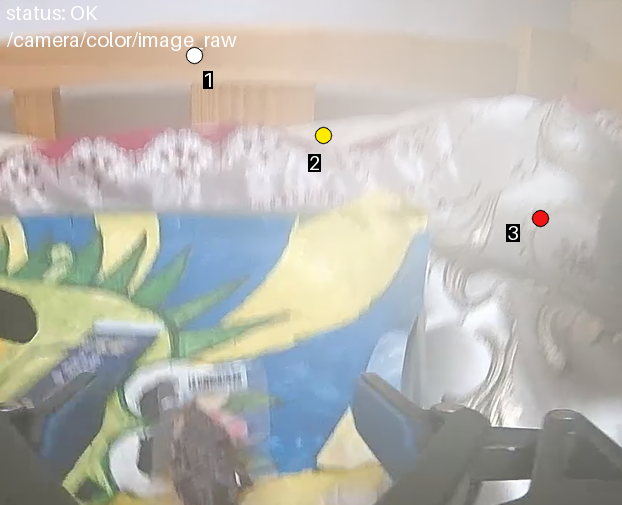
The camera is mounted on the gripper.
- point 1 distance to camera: 0.475 meters
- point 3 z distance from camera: 0.252 meters
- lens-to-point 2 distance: 0.456 meters
